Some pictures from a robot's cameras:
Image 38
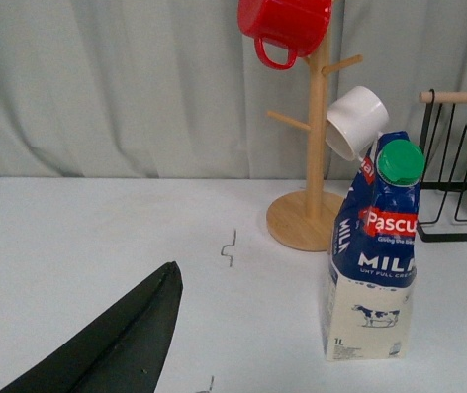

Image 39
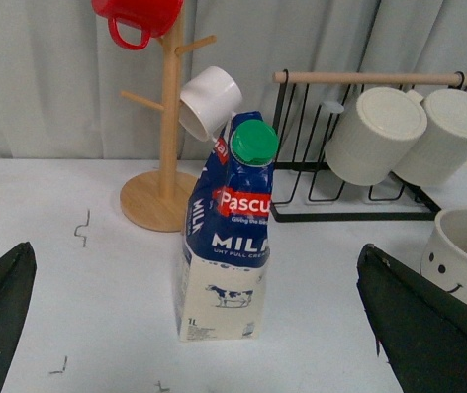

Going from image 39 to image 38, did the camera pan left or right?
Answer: left
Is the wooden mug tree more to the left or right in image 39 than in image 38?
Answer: left
